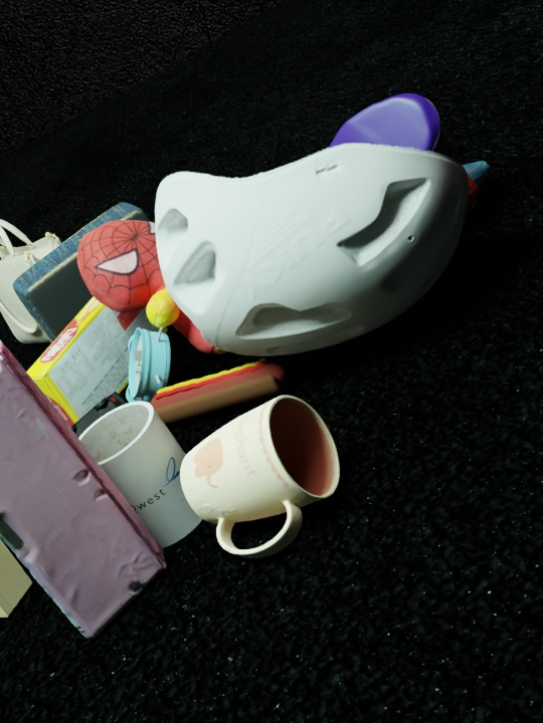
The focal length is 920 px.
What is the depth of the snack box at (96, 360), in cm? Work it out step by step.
Endpoints: (141, 311), (57, 405)
Real size ≈ 14.7 cm
Size in pixels = √((141 - 57)² + (405 - 311)²) = 126 px
Depth = focal length · real size / size in pixels = 920 · 14.7 / 126 = 107.3 cm
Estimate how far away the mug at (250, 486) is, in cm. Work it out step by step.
Endpoints: (200, 518), (325, 423)
Real size ≈ 12.0 cm
Size in pixels = √((325 - 200)² + (518 - 423)²) = 157 px
Depth = focal length · real size / size in pixels = 920 · 12.0 / 157 = 70.3 cm
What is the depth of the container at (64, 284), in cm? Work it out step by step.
Endpoints: (133, 204), (32, 315)
Real size ≈ 19.2 cm
Size in pixels = √((133 - 32)² + (315 - 204)²) = 150 px
Depth = focal length · real size / size in pixels = 920 · 19.2 / 150 = 117.8 cm
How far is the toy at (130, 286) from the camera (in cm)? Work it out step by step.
Endpoints: (130, 219), (200, 351)
Real size ≈ 16.4 cm
Size in pixels = √((200 - 130)² + (351 - 219)²) = 149 px
Depth = focal length · real size / size in pixels = 920 · 16.4 / 149 = 101.3 cm
